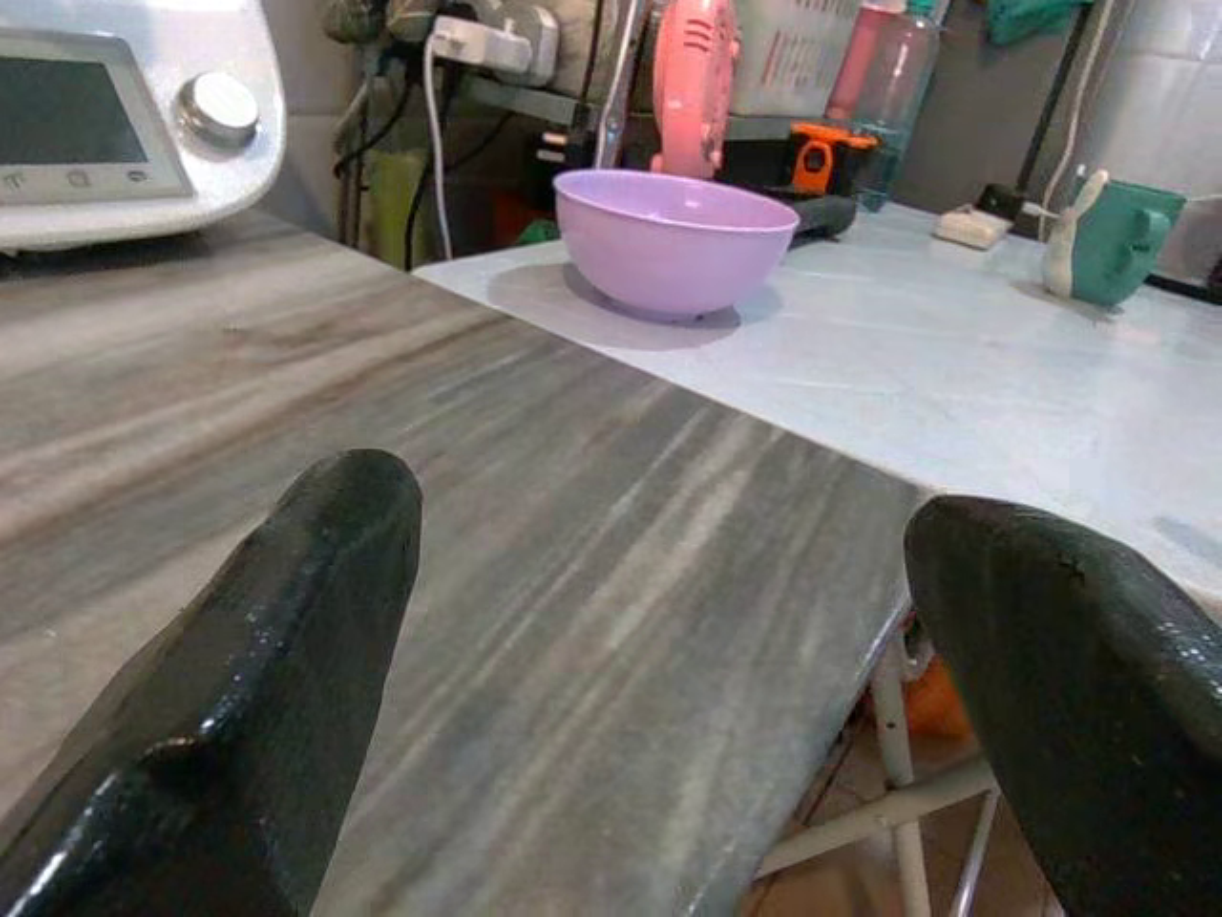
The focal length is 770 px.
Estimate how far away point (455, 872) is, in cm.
14.6
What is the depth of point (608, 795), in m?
0.17
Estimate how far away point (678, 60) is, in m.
0.54
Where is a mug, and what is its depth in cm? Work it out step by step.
Position in the image: (1104, 243)
Endpoints: (1061, 216), (1154, 263)
Size in pixels = √((1154 − 1061)² + (263 − 216)²) = 104 px
Real size ≈ 8.2 cm
Depth = focal length × real size ÷ size in pixels = 770 × 8.2 ÷ 104 = 60.7 cm
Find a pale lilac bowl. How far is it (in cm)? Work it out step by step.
Position in the image: (669, 243)
Endpoints: (560, 228), (777, 262)
Size in pixels = √((777 − 560)² + (262 − 228)²) = 220 px
Real size ≈ 12.5 cm
Depth = focal length × real size ÷ size in pixels = 770 × 12.5 ÷ 220 = 43.8 cm
